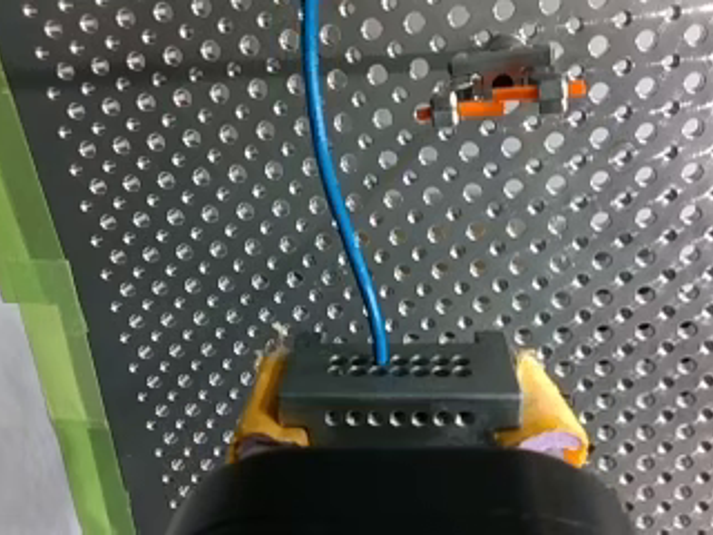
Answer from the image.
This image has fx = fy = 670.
Distance, the point at (526, 375) to the orange insert located at (497, 94)?
6.9 cm
The orange insert located at (497, 94) and the point at (631, 333): which of them is farther from the lens?
the point at (631, 333)
Compute the depth of the perforated metal table located at (636, 277) in camera coordinates.
32.6 cm
Find the depth of the point at (526, 375).
12.4 cm
